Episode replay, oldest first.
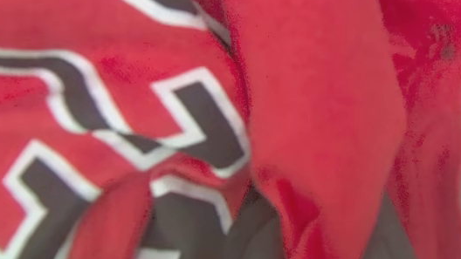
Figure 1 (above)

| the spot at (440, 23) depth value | 97 mm |
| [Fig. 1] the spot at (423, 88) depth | 99 mm |
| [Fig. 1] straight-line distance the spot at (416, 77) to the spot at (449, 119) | 13 mm |
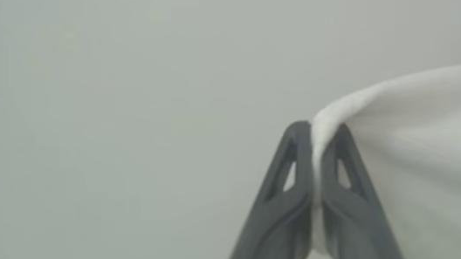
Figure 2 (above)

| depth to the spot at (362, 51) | 555 mm |
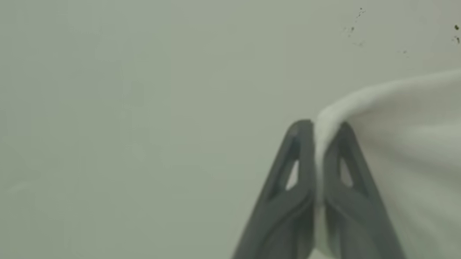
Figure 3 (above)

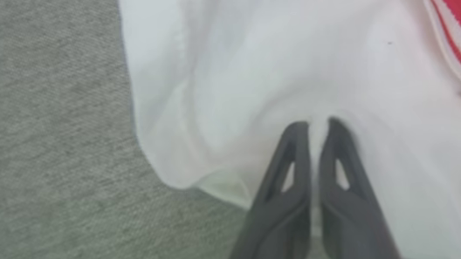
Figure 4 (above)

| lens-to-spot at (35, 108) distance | 138 mm |
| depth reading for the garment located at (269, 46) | 129 mm |
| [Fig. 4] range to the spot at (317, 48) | 128 mm |
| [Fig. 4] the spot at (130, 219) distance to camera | 130 mm |
